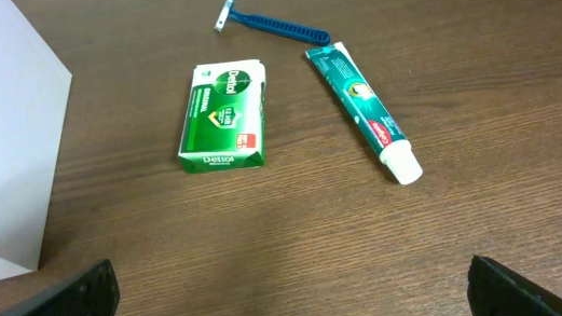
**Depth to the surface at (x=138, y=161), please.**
About 10.6 in from the camera.

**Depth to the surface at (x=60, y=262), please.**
About 9.1 in from the camera.

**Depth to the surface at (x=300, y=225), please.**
About 8.9 in from the camera.

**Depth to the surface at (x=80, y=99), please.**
About 12.4 in from the camera.

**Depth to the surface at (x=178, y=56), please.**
About 13.1 in from the camera.

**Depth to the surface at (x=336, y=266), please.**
About 8.3 in from the camera.

